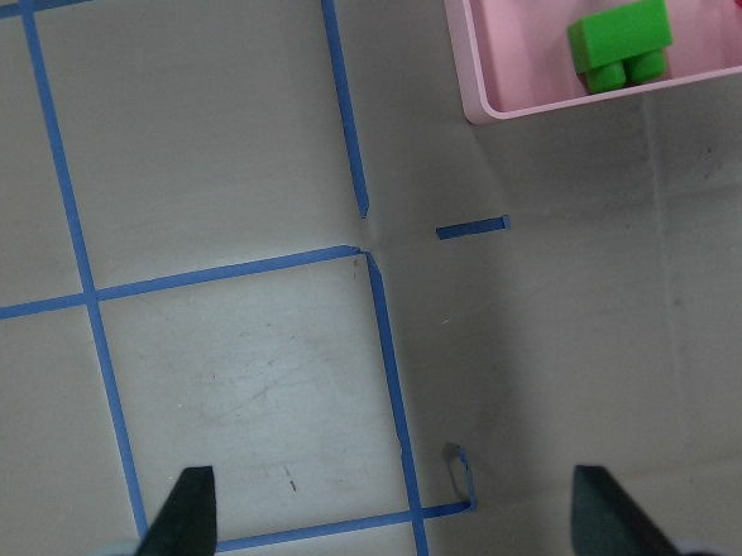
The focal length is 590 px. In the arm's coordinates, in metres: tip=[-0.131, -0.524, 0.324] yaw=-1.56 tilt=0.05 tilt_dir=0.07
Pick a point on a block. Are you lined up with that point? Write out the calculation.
Block: at (631, 34)
Spot straight below the gripper: (371, 308)
Gap right in the image ≈ 0.196 m
Gap up in the image ≈ 0.208 m
Image right, in the arm's axes = (cos(yaw), sin(yaw)) = (cos(-1.56), sin(-1.56)) = (0.011, -1.000)
Image up, in the arm's axes = (-sin(yaw), cos(yaw)) = (1.000, 0.011)
Move = gap right × image right + gap up × image up = 0.196 × (0.011, -1.000) + 0.208 × (1.000, 0.011) = (0.210, -0.194) m
Goal = tip + move = (-0.131, -0.524) + (0.210, -0.194) = (0.079, -0.718) m
Distance to move = √(0.210² + (-0.194)²) = 0.286 m
Lined up (within 0.02 m)? 0.286 ≥ 0.02, so no
